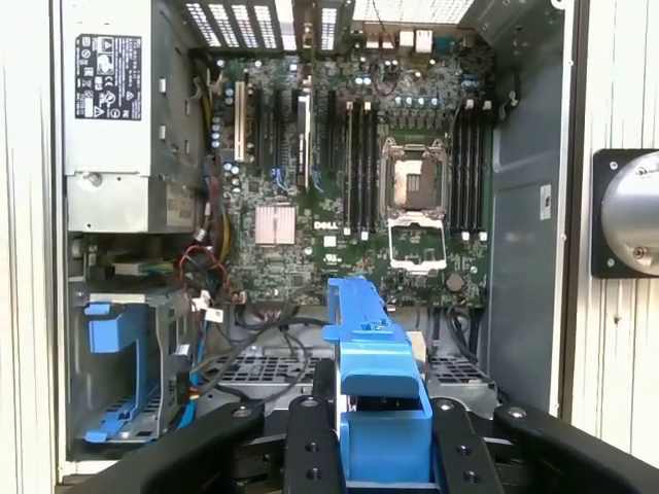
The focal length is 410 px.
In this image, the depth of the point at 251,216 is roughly 47.3 centimetres.
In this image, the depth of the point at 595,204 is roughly 51.3 centimetres.
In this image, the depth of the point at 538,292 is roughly 37.2 centimetres.
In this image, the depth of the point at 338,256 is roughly 48.0 centimetres.
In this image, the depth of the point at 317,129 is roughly 46.9 centimetres.
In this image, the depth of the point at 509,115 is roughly 45.3 centimetres.
